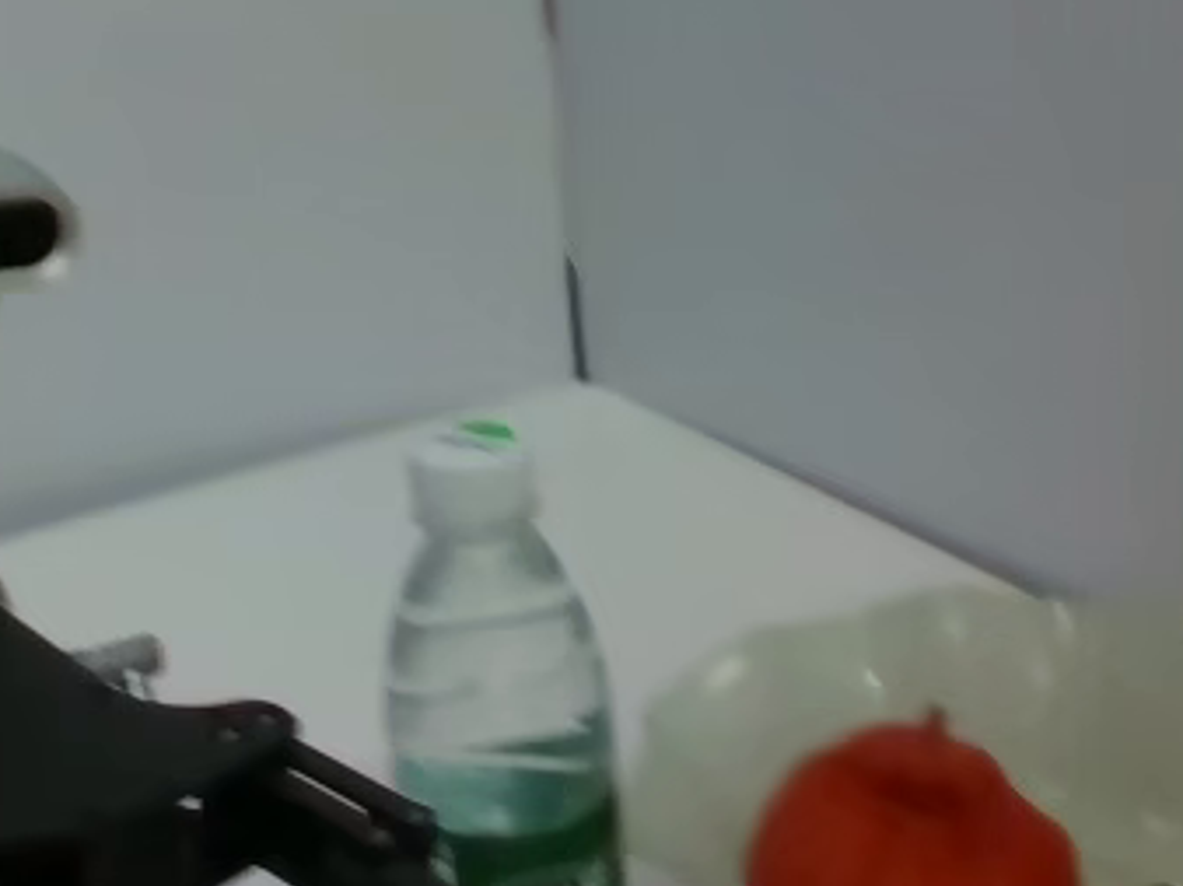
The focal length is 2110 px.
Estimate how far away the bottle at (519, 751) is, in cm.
54.5
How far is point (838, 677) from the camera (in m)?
0.679
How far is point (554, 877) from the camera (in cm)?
54.2
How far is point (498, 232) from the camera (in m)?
1.051
